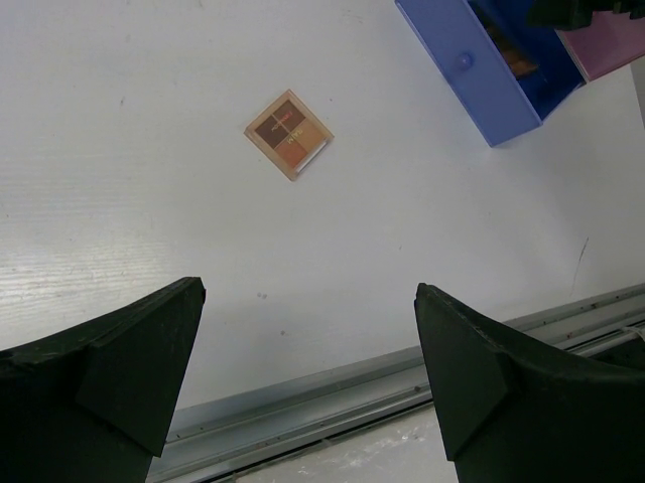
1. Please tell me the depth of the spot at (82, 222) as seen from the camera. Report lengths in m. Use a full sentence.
The camera is separated from the spot at (82, 222) by 0.317 meters.
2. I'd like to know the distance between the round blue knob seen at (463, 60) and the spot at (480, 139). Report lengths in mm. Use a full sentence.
A string stretched from the round blue knob seen at (463, 60) to the spot at (480, 139) would measure 101 millimeters.
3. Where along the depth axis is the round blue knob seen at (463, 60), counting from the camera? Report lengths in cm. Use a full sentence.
The camera sees the round blue knob seen at (463, 60) at a depth of 46.1 centimeters.
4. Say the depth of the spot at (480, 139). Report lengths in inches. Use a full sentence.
From where the picture was taken, the spot at (480, 139) is about 20.0 inches away.
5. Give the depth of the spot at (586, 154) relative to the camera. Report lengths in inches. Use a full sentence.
The depth of the spot at (586, 154) is 23.4 inches.
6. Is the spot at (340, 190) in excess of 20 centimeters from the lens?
yes
